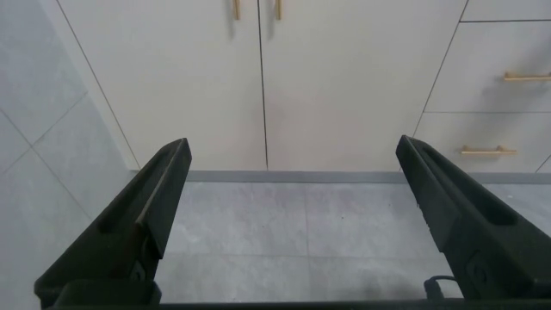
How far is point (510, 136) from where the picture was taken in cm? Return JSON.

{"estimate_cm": 80.2}

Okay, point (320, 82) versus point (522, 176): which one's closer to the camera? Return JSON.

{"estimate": "point (320, 82)"}

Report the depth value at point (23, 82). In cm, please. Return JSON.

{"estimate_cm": 55.0}

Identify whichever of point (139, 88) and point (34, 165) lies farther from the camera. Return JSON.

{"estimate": "point (139, 88)"}

